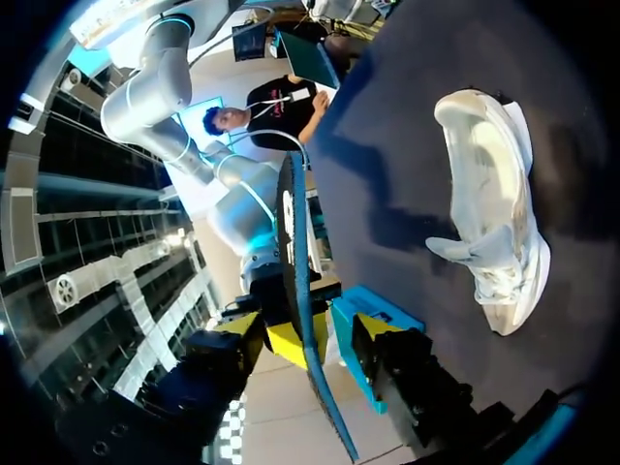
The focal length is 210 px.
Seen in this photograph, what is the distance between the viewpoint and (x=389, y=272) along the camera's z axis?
52.5cm

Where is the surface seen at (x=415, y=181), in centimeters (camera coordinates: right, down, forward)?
(20.2, -10.5, 34.1)

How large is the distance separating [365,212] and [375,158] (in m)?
0.178

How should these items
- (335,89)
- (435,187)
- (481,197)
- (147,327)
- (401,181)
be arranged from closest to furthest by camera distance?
(481,197), (435,187), (401,181), (335,89), (147,327)

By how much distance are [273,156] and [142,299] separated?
4.320 metres

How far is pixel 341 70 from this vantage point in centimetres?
81.8

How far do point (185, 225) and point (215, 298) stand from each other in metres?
2.618

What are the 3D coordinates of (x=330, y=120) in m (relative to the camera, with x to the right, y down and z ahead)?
(0.075, -0.389, 0.603)

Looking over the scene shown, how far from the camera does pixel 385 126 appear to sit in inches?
14.46

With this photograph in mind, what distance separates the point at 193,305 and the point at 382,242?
6.764m

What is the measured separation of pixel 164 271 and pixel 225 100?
499.9 cm

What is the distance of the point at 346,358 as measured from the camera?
28.73 inches

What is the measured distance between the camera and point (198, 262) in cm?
586.0

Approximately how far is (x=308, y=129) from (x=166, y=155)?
90.6 cm

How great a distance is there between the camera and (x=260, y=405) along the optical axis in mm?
1587

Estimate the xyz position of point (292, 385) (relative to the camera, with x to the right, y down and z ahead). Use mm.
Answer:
(-184, 1664, 1865)

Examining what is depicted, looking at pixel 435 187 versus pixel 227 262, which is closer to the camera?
pixel 435 187

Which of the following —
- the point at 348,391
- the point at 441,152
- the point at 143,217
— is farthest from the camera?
the point at 143,217

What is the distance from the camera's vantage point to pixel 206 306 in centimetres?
610.9

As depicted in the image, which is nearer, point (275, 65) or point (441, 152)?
point (441, 152)

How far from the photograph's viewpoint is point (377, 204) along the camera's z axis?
0.505m

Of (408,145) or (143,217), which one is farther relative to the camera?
(143,217)

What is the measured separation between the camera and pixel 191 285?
5.618 m
